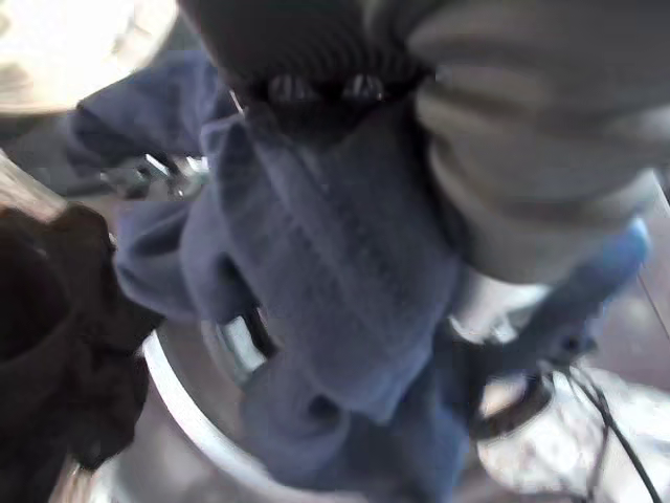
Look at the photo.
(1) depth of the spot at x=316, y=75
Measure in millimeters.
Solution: About 68 millimetres from the camera.
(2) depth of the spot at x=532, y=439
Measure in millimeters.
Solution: About 214 millimetres from the camera.
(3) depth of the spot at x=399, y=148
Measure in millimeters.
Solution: About 69 millimetres from the camera.
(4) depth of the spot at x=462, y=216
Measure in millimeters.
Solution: About 70 millimetres from the camera.
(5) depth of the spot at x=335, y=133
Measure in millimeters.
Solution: About 68 millimetres from the camera.
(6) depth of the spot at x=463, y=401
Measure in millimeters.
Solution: About 119 millimetres from the camera.
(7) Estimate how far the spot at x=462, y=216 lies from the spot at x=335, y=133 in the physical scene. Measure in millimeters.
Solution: Around 32 millimetres, point to point.
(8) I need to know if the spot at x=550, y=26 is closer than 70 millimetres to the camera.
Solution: Yes.
